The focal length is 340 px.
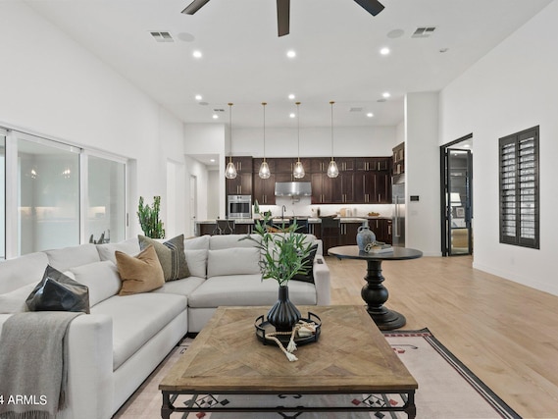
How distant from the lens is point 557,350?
2581 millimetres

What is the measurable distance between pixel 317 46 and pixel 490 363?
459 cm

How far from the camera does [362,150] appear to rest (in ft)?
32.5

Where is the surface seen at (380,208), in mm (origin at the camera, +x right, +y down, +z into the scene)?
(3034, -31, 10019)

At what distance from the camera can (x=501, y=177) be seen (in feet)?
17.0

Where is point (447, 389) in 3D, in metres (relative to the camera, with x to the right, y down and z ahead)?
(1.06, 1.12, 2.08)

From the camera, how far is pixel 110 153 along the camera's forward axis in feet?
19.5

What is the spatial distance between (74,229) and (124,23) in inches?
119

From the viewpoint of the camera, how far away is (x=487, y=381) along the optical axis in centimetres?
215

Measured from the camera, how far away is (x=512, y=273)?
4.95 m

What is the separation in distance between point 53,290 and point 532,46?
19.3 ft

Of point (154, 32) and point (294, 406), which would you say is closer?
point (294, 406)

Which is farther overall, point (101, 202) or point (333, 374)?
point (101, 202)

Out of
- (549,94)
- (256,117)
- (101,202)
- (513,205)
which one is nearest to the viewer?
(549,94)

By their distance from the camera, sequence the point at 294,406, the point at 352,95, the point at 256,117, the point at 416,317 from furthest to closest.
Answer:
the point at 256,117
the point at 352,95
the point at 416,317
the point at 294,406

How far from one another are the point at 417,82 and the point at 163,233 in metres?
5.73

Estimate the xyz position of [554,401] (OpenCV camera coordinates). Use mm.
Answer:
(1610, 1122, 1918)

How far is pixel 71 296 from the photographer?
1.86 meters

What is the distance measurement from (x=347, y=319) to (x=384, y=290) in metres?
1.36

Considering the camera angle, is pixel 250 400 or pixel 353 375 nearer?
pixel 353 375

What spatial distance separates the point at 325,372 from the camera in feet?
4.93

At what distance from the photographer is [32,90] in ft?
13.3

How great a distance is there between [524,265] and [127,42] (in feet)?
21.5
